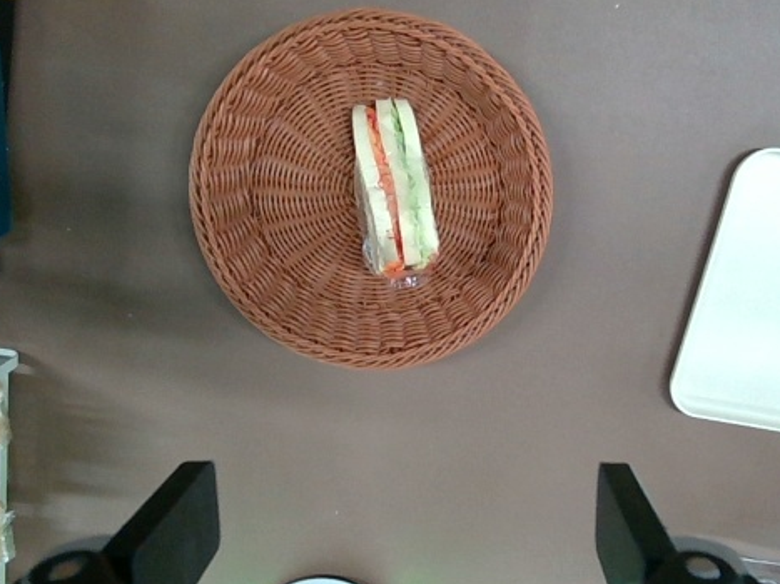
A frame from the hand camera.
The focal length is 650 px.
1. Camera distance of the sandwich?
Relative to the camera, the sandwich sits at a depth of 49.8 cm.
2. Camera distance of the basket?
Relative to the camera, the basket sits at a depth of 57.1 cm.
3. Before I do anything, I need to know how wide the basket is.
For the basket, the width is 29.6 cm.
